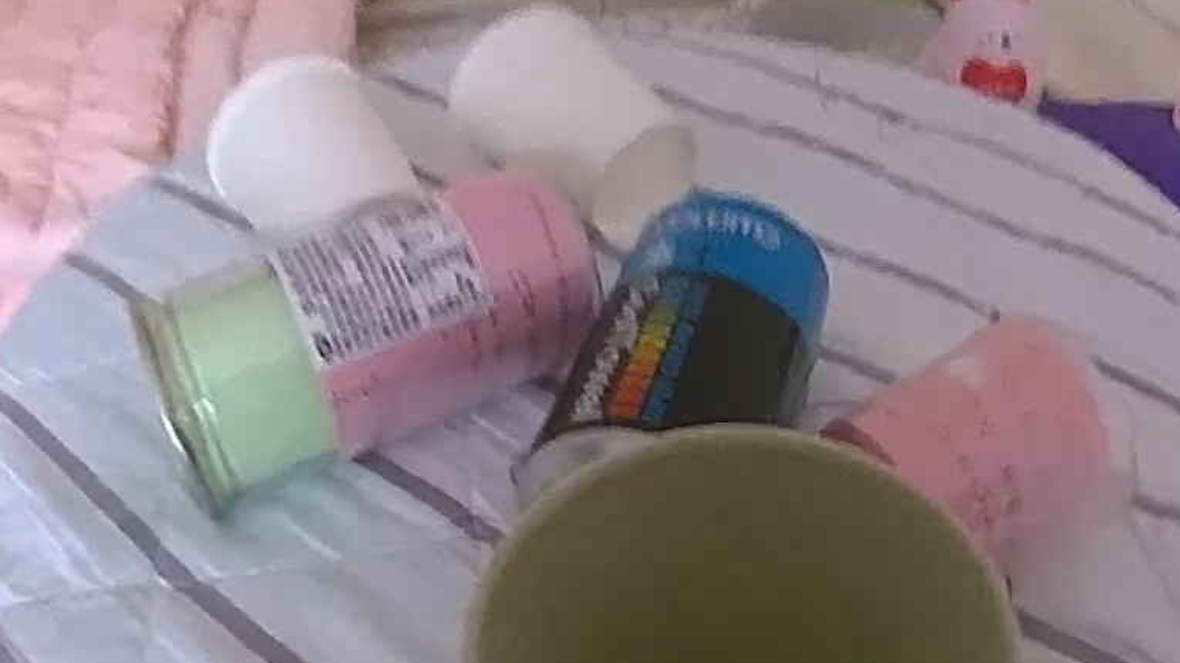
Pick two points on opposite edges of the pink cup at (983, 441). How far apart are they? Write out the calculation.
Actual size ≈ 5.5 cm
Edges: (933, 363), (1047, 541)
Apparent size = √((1047 − 933)² + (541 − 363)²) = 211 px
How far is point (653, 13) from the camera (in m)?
1.931
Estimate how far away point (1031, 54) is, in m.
0.679
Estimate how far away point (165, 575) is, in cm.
24.3
